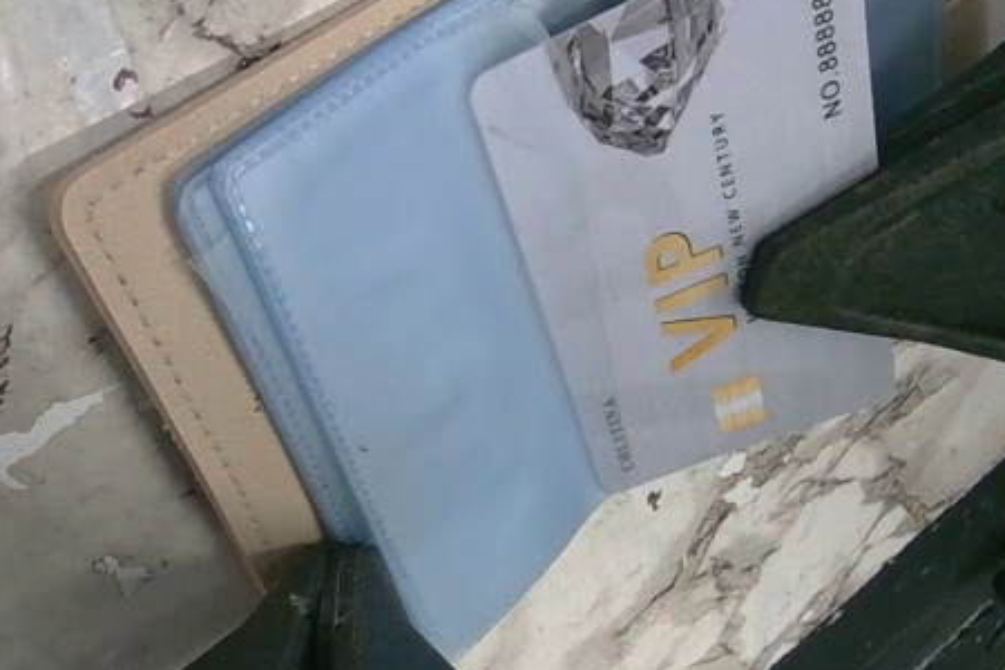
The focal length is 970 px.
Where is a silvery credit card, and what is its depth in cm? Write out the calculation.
Location: (675, 206)
Edges: (527, 268), (874, 149)
Apparent size = sqrt((874 - 527)**2 + (268 - 149)**2) = 367 px
Actual size ~ 5.4 cm
Depth = focal length * actual size / apparent size = 970 * 5.4 / 367 = 14.3 cm
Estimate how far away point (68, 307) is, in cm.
11.4
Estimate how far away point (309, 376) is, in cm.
12.7
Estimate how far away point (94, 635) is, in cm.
13.5
